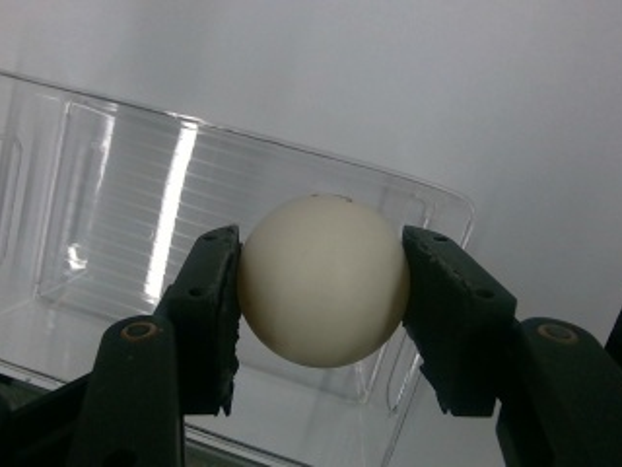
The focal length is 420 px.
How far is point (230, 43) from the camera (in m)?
0.269
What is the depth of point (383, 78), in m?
0.262
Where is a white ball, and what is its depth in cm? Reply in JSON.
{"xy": [321, 269], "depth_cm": 7.6}
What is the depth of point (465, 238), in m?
0.259
